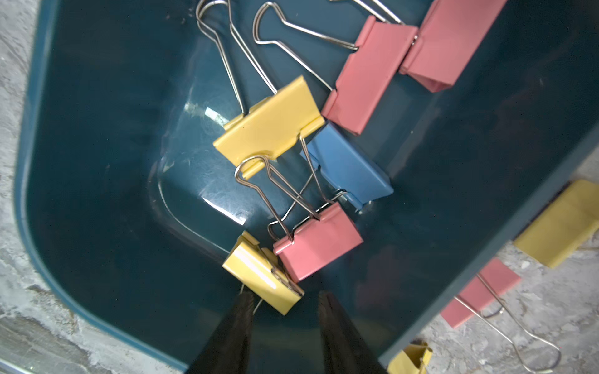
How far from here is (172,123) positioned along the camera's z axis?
129 millimetres

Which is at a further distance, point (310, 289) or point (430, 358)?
point (430, 358)

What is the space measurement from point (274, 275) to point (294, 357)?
0.040 metres

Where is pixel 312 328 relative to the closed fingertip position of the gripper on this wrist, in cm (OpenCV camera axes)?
(1.4, 2.8, 2.8)

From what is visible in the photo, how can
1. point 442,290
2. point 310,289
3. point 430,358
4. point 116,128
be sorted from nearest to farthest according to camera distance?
point 442,290, point 116,128, point 310,289, point 430,358

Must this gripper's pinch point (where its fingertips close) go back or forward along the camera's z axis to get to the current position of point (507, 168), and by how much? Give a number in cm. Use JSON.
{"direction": "back", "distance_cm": 1.7}

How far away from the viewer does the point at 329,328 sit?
0.265ft

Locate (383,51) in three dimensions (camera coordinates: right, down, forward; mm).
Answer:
(47, -61, 103)

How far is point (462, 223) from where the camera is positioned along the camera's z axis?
0.084 meters

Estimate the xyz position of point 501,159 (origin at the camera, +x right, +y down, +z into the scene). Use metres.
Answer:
(0.083, -0.009, 0.081)

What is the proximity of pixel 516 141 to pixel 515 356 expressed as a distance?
0.641 ft

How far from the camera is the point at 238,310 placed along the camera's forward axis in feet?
0.256

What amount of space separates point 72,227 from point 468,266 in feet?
0.558

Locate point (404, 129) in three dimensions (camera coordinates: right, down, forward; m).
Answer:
(0.070, -0.031, 0.124)

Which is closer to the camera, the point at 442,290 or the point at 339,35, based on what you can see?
the point at 442,290

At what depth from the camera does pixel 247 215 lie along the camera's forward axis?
0.145m

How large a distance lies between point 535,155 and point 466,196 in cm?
2.3

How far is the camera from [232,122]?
0.105 metres

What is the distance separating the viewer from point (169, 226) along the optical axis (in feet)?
0.479

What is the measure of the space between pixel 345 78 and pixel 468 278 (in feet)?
0.319

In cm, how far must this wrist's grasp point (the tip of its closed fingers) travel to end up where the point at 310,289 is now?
5.1

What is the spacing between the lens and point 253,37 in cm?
11.4

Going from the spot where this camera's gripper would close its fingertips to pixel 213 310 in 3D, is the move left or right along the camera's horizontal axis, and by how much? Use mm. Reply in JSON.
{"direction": "left", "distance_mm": 44}

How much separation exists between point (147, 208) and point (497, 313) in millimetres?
265

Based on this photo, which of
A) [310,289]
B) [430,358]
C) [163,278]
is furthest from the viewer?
[430,358]

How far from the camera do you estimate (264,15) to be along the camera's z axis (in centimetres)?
11.2
